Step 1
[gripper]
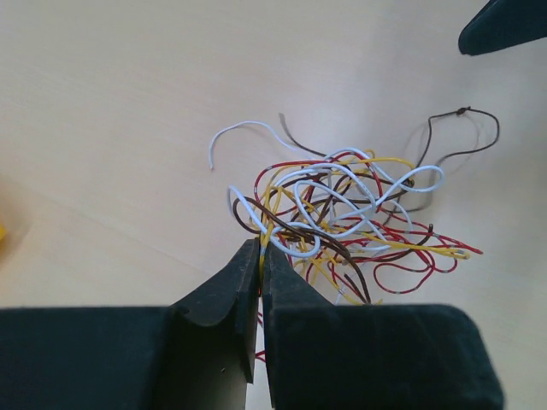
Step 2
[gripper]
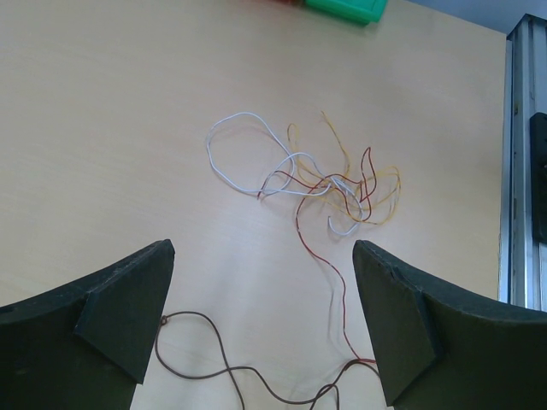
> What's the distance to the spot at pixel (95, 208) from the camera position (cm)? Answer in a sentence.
The z-distance from the camera to the spot at pixel (95, 208) is 33.2 cm.
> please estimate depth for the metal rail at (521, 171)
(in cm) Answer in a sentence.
Seen from the camera, the metal rail at (521, 171) lies at a depth of 42.0 cm.
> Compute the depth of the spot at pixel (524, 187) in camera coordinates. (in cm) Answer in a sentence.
The estimated depth of the spot at pixel (524, 187) from the camera is 41.0 cm.
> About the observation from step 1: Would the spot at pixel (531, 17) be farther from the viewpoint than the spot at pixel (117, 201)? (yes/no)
no
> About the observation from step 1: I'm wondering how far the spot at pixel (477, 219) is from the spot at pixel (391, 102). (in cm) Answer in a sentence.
From the spot at pixel (391, 102) to the spot at pixel (477, 219) it is 13.2 cm.
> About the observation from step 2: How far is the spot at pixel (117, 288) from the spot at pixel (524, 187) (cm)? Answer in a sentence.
The spot at pixel (117, 288) and the spot at pixel (524, 187) sit about 47.5 cm from each other.
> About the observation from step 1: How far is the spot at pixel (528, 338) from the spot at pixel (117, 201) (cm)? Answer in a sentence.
The vector from the spot at pixel (528, 338) to the spot at pixel (117, 201) has a length of 37.7 cm.
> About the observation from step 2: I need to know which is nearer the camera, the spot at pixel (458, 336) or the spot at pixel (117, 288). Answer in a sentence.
Of the spot at pixel (458, 336) and the spot at pixel (117, 288), nearest the camera position is the spot at pixel (458, 336).
